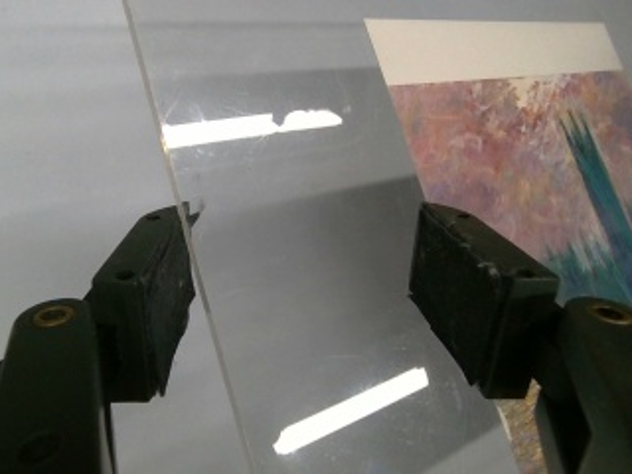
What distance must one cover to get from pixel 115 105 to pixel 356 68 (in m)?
0.125

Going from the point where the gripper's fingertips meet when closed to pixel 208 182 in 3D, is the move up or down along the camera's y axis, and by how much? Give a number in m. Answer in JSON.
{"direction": "up", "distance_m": 0.029}

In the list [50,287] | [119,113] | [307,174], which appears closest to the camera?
[50,287]

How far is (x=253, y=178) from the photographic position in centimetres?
17.8

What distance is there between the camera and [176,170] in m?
0.167

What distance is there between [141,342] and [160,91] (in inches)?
5.42

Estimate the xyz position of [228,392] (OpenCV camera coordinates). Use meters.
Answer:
(-0.032, 0.057, 0.155)

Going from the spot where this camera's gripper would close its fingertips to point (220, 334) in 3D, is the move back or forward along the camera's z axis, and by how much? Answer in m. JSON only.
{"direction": "forward", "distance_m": 0.035}

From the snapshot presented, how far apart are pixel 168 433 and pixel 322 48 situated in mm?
192

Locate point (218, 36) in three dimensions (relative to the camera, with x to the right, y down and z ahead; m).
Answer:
(-0.046, -0.094, 0.197)

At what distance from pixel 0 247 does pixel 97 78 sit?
7.7cm

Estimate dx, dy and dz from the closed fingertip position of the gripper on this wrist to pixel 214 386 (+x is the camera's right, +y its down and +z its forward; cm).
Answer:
(-3.6, 4.7, 4.0)

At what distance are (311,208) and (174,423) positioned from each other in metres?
0.098

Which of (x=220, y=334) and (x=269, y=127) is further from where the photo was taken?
(x=269, y=127)

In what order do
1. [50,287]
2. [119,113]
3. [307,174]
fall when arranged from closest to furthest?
[50,287] → [119,113] → [307,174]

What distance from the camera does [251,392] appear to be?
0.137 meters

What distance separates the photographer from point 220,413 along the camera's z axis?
152 mm

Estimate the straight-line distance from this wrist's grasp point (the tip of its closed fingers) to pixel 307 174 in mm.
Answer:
84

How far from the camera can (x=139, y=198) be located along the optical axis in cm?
16.0

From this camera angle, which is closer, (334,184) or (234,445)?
(234,445)

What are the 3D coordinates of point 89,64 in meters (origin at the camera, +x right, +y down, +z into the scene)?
(-0.092, -0.070, 0.165)

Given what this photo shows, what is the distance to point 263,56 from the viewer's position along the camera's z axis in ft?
0.671

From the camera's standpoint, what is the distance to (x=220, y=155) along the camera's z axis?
0.176m

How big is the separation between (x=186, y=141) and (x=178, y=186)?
2.1cm

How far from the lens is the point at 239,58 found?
0.198m

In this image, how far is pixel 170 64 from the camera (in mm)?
181
